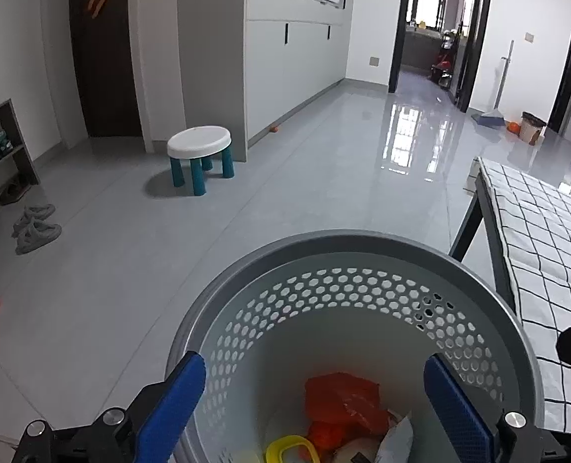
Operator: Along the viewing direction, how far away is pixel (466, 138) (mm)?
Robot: Maybe 1967 millimeters.
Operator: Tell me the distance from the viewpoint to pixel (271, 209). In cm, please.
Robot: It's 112.3 centimeters away.
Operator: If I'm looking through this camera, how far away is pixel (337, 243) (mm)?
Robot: Looks like 269 millimeters.
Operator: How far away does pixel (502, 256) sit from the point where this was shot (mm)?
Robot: About 281 millimeters from the camera.
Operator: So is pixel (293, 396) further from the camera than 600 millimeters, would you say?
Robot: No.
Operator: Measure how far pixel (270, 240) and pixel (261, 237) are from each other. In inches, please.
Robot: Roughly 1.4 inches.
